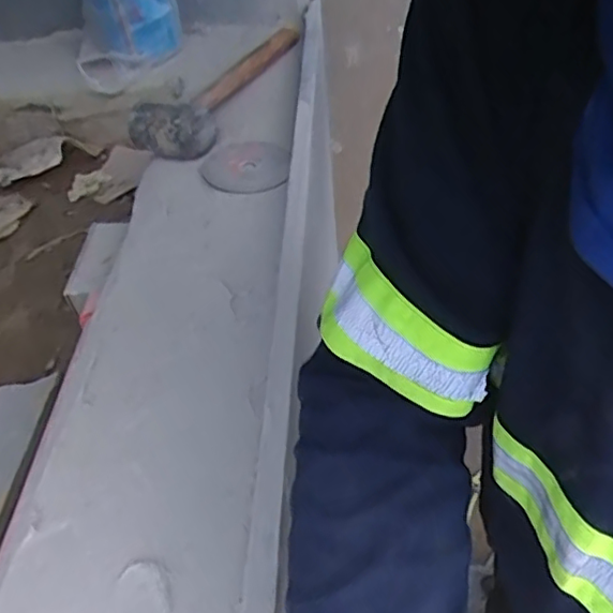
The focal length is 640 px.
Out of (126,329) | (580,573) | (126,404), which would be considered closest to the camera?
(580,573)

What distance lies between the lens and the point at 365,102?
1273 mm

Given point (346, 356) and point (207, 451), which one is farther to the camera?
point (207, 451)

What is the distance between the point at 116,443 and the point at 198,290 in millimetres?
169

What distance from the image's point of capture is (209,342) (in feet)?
1.805

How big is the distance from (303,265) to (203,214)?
0.510 feet

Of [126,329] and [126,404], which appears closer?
[126,404]

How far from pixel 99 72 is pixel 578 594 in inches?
35.75

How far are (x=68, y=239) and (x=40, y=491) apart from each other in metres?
0.524

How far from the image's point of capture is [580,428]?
248 mm

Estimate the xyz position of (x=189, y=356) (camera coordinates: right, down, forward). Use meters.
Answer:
(-0.099, 0.042, 0.543)

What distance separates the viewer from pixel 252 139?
31.22 inches

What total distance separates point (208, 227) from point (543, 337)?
474 mm

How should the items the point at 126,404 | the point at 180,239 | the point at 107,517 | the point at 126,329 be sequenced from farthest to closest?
the point at 180,239 → the point at 126,329 → the point at 126,404 → the point at 107,517

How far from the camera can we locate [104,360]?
1.753ft

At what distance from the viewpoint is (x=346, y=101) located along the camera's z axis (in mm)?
1235

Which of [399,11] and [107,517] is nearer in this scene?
[107,517]

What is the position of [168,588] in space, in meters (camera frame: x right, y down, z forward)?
(-0.086, 0.177, 0.402)

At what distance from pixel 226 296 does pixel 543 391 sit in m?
0.371

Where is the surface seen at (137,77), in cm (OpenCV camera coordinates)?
(-25.2, -34.1, 96.0)

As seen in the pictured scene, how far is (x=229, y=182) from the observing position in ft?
2.397

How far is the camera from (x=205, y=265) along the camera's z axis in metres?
0.629

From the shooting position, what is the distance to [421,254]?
283 millimetres
